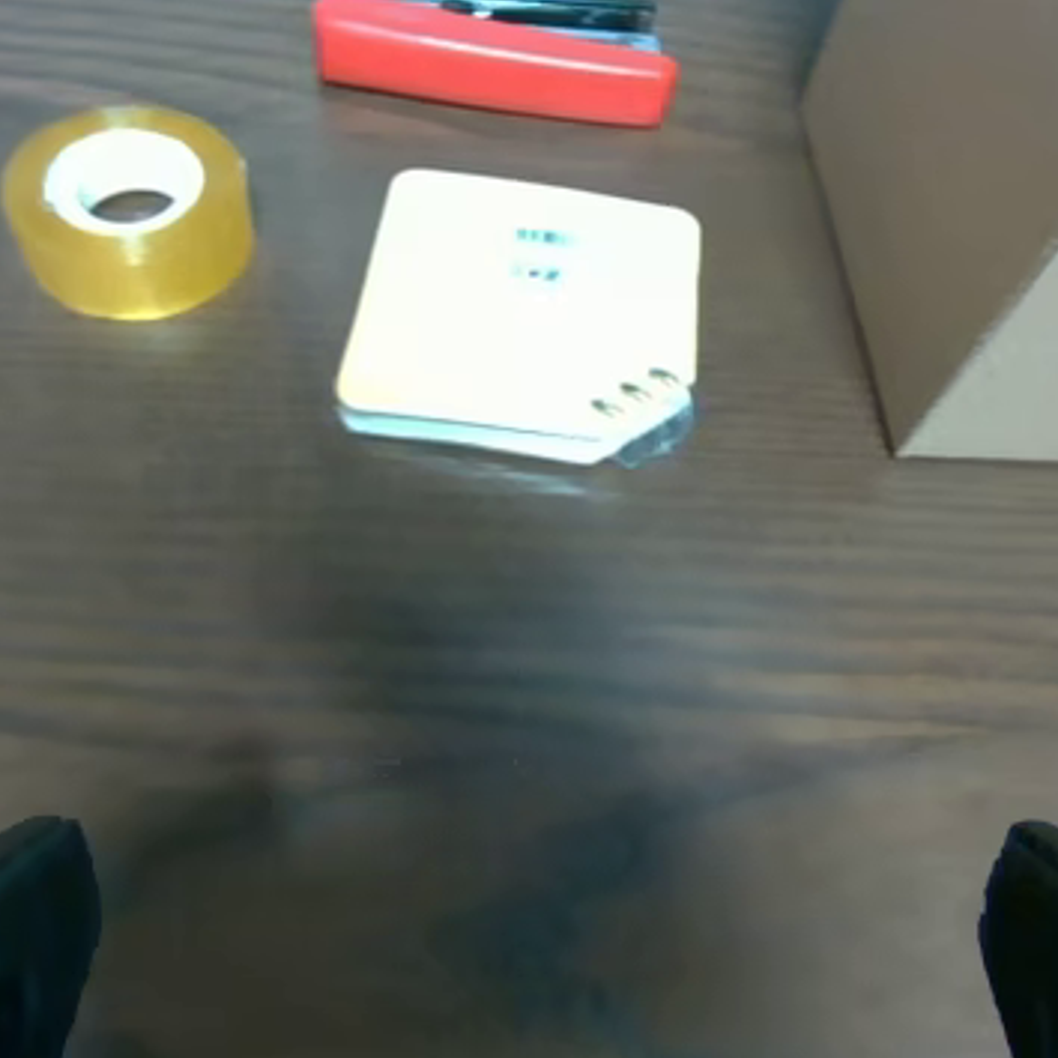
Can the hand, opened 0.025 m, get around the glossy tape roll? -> no
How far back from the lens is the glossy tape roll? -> 0.224 m
